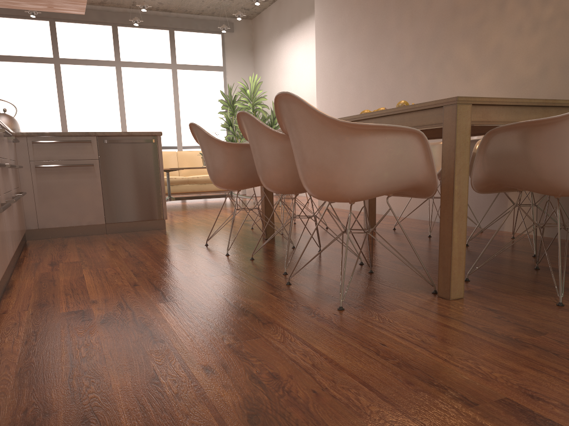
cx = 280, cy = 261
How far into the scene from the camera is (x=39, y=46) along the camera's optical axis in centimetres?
836

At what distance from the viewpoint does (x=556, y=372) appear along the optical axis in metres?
1.33

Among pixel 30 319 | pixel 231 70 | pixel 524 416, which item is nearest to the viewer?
pixel 524 416

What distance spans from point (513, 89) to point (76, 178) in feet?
11.8

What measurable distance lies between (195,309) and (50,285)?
982 mm

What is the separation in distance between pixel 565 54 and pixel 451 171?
204cm

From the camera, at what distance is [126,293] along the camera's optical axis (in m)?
2.31

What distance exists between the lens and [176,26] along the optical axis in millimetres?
9164

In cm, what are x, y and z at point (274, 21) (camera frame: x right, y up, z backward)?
(-12, 432, -884)

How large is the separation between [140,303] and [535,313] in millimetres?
1590

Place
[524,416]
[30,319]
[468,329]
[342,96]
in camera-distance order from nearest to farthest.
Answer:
[524,416]
[468,329]
[30,319]
[342,96]

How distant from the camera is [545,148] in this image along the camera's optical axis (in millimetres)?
1898

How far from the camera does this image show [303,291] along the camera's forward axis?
225 cm

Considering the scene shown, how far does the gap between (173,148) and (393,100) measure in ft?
18.6

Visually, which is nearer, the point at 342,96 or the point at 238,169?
the point at 238,169

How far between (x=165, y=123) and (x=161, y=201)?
17.6 feet

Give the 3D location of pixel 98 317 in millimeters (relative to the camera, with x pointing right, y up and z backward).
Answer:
(-730, -228, -1958)

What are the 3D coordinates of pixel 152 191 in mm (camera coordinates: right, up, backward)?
(-1187, 644, -4537)

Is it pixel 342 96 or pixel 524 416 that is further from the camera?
pixel 342 96

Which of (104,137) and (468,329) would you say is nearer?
(468,329)

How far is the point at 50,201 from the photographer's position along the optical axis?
4.21 m

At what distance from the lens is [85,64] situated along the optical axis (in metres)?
8.69

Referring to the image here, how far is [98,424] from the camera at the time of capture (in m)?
1.14
